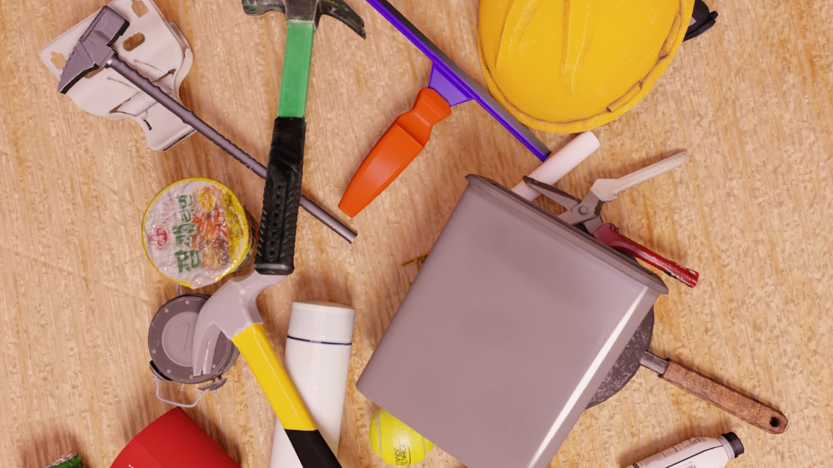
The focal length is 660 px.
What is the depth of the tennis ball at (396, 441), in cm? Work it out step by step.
Opposite edges: (370, 421), (424, 458)
Physical size parallel to the image plane ≈ 6.5 cm
Size in pixels = √((424 - 370)² + (458 - 421)²) = 65 px
Depth = focal length · physical size / size in pixels = 660 · 6.5 / 65 = 66.0 cm
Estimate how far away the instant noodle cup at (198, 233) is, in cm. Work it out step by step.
Opposite edges: (141, 233), (255, 233)
Physical size parallel to the image plane ≈ 11.2 cm
Size in pixels = 255 - 141 = 114 px
Depth = focal length · physical size / size in pixels = 660 · 11.2 / 114 = 64.8 cm
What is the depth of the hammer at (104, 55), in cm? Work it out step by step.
Opposite edges: (58, 83), (357, 236)
Physical size parallel to the image plane ≈ 33.8 cm
Size in pixels = √((357 - 58)² + (236 - 83)²) = 336 px
Depth = focal length · physical size / size in pixels = 660 · 33.8 / 336 = 66.4 cm
